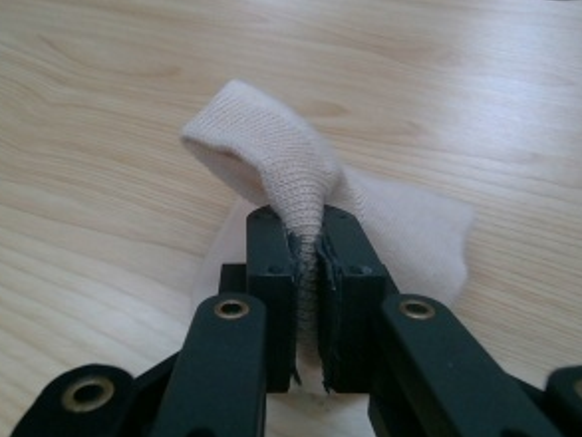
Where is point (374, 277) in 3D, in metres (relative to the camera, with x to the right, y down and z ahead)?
(0.013, 0.009, 0.070)

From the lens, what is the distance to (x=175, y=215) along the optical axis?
16.7cm

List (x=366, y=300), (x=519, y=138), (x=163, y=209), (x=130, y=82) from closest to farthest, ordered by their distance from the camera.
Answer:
1. (x=366, y=300)
2. (x=163, y=209)
3. (x=519, y=138)
4. (x=130, y=82)

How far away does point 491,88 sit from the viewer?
213 mm

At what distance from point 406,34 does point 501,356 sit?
0.583ft

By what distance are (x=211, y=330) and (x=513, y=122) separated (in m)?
0.184

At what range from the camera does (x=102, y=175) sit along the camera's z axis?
0.180m

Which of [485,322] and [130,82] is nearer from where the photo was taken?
[485,322]

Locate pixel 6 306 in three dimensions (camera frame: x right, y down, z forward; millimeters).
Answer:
(-100, 31, 144)

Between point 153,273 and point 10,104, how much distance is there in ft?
0.440

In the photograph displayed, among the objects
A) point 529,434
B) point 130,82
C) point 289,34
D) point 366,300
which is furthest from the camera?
point 289,34

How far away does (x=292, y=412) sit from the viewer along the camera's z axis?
0.412 feet

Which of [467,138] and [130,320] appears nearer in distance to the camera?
[130,320]

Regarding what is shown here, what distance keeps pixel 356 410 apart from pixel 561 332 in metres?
0.070

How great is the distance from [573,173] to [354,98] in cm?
9.6

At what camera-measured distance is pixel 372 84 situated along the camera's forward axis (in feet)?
0.706

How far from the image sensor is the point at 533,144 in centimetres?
19.0

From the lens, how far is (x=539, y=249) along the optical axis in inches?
6.25

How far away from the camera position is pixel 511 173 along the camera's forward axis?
180mm

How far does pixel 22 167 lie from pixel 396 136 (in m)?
0.166

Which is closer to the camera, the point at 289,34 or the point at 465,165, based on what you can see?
the point at 465,165

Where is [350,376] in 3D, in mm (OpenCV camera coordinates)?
(10, 28, 76)

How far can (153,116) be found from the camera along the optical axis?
20.3cm
